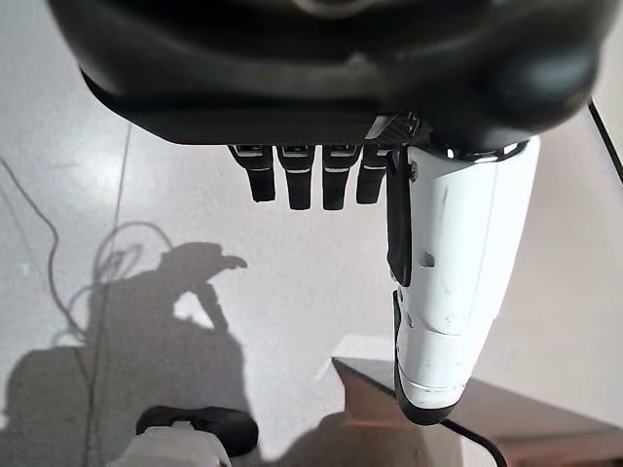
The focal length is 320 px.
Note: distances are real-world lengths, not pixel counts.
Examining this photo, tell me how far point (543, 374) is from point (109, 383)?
1082mm

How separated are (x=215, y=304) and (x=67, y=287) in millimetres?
222

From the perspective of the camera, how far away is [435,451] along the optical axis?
0.649 metres

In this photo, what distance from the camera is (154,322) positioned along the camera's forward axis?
1.719 feet

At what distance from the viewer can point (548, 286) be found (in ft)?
3.489

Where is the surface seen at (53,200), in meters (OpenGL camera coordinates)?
(-0.438, 0.044, -0.524)

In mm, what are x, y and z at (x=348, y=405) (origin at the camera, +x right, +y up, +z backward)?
(54, -342, -614)

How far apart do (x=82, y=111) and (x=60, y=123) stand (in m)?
0.042

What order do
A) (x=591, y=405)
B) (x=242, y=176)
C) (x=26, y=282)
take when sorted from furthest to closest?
(x=591, y=405), (x=242, y=176), (x=26, y=282)

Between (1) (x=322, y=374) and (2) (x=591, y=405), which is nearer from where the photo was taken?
(1) (x=322, y=374)

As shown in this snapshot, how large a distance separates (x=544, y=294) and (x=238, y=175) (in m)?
1.035

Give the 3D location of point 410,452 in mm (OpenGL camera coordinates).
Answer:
(179, -444, -627)

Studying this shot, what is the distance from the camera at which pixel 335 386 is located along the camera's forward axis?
2.019 feet

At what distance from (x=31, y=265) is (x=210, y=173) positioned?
1.045 ft

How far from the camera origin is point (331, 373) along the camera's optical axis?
2.039 feet

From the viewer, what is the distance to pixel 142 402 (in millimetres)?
486

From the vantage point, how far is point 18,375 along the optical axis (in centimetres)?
44.2

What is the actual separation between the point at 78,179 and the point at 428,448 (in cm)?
83.5

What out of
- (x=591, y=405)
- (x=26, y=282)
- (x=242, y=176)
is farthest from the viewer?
(x=591, y=405)

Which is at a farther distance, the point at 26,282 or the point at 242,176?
the point at 242,176

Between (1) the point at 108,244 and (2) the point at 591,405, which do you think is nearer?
(1) the point at 108,244

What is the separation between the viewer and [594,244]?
127.7cm

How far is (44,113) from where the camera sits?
56.3 cm
